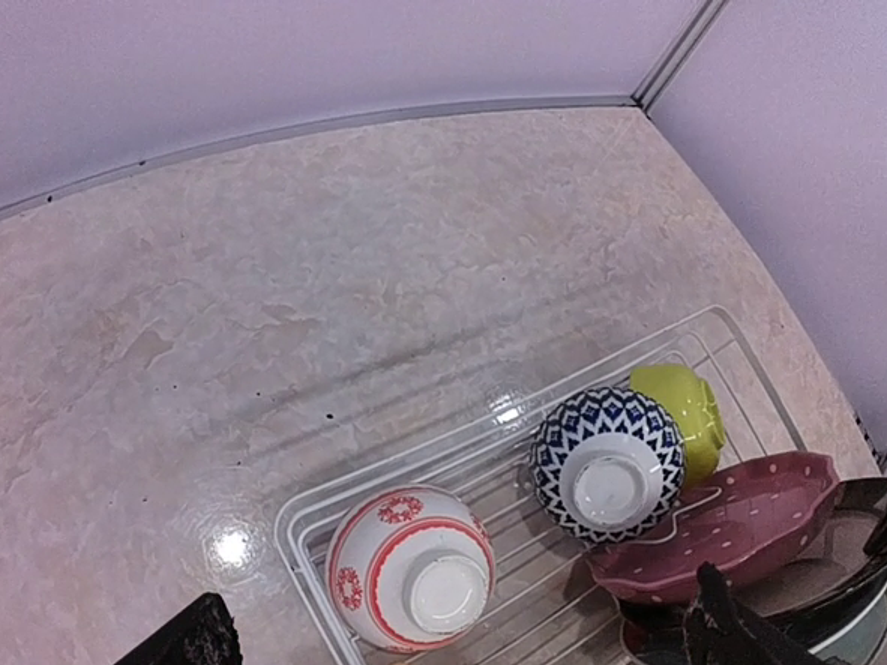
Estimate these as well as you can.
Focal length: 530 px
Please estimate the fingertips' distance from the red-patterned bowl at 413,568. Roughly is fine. about 19 cm
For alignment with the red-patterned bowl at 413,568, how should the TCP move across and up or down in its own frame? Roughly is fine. left: 2 cm, down: 14 cm
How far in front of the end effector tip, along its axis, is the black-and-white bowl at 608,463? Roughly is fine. about 20 cm
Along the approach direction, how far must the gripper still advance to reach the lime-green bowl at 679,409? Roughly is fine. about 25 cm
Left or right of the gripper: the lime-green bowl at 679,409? right
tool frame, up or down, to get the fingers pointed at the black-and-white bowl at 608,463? down
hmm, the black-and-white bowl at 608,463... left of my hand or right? right
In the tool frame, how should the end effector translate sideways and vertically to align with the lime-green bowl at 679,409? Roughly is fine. right: 17 cm, down: 11 cm
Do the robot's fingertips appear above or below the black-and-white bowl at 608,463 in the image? below
